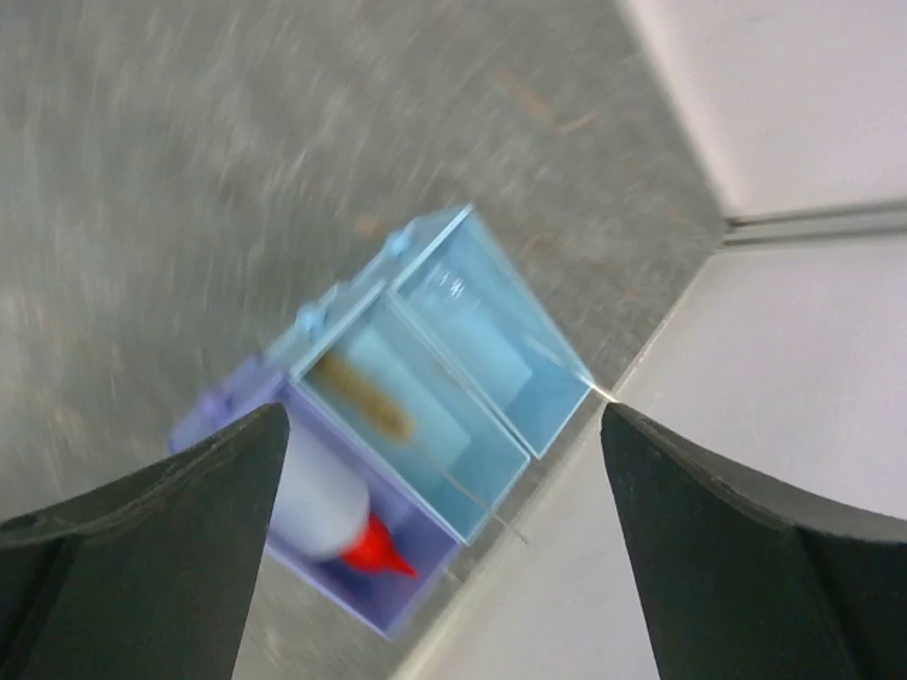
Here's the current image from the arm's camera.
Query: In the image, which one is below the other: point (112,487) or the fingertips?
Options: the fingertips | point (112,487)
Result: point (112,487)
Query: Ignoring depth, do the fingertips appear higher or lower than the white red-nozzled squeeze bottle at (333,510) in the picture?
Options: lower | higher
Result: higher
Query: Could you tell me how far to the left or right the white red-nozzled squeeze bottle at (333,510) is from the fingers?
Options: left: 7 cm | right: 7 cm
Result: left: 7 cm
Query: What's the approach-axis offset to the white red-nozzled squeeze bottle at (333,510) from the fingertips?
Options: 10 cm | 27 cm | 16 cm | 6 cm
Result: 6 cm
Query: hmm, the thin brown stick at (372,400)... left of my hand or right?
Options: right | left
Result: left
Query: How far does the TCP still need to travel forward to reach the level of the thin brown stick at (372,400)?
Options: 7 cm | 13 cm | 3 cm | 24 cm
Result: 13 cm
